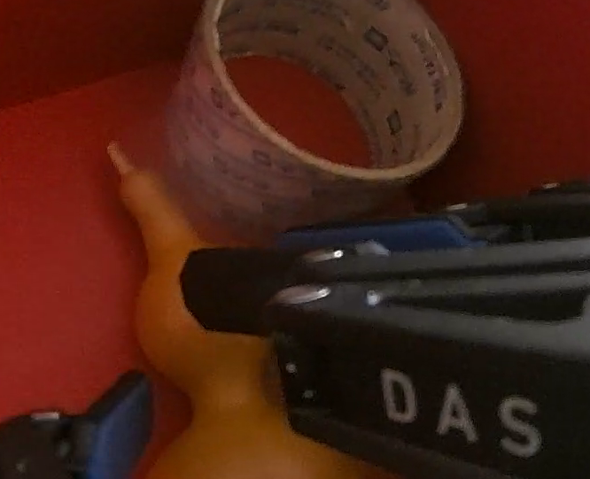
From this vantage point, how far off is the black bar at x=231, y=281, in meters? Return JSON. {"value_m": 0.131}
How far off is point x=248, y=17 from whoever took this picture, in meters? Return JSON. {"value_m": 0.213}
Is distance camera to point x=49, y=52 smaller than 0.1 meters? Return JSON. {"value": false}
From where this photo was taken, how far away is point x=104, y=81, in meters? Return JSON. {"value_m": 0.217}
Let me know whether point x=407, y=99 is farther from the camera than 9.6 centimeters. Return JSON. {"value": true}
